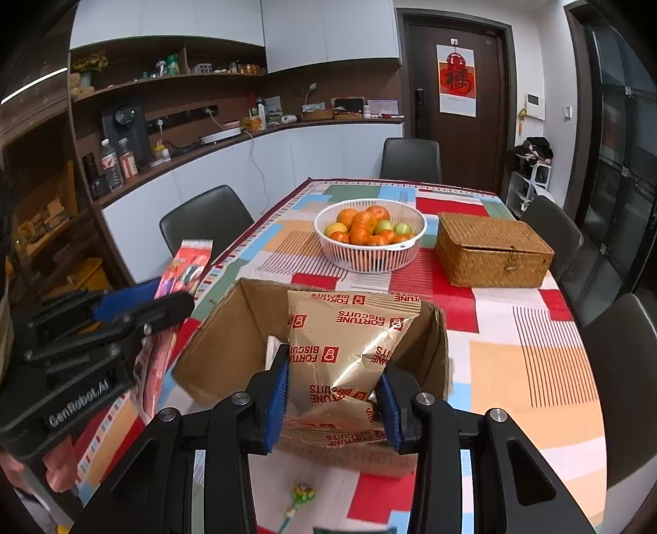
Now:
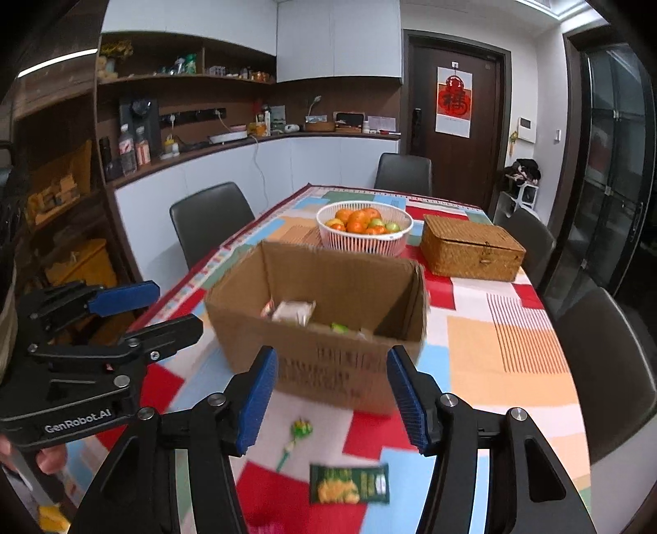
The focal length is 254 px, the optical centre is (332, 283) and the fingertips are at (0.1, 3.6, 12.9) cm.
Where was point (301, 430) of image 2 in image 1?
[302, 498]
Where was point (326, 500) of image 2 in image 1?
out of view
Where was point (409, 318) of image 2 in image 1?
[426, 368]
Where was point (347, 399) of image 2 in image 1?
[353, 459]
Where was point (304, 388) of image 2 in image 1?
[306, 449]
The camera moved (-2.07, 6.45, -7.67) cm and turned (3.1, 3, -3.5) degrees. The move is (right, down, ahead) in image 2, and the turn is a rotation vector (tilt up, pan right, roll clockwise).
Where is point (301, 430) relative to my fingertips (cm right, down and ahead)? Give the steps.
Same point in image 1: (302, 498)
Lens distortion: too large to triangulate
Estimated depth: about 25.6 cm
Right of the camera: about -3.5 cm
Down from the camera: about 17.0 cm
From the fingertips = (right, down, depth) - fingertips = (-3.5, 17.0, 25.6) - (0.1, 3.6, 12.9) = (-3.6, 13.4, 12.7) cm
If I closed now, would that point be between the fingertips? no
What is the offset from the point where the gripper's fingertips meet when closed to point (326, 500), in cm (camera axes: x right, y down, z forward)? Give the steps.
Same point in image 1: out of view, so can't triangulate
Estimated depth: about 19.4 cm
Right of the camera: about -0.6 cm
Down from the camera: about 22.8 cm
From the fingertips = (right, down, depth) - fingertips = (-0.6, 22.8, 19.4) - (0.1, 3.6, 12.9) = (-0.7, 19.2, 6.5) cm
If I closed now, would that point be between the fingertips? no
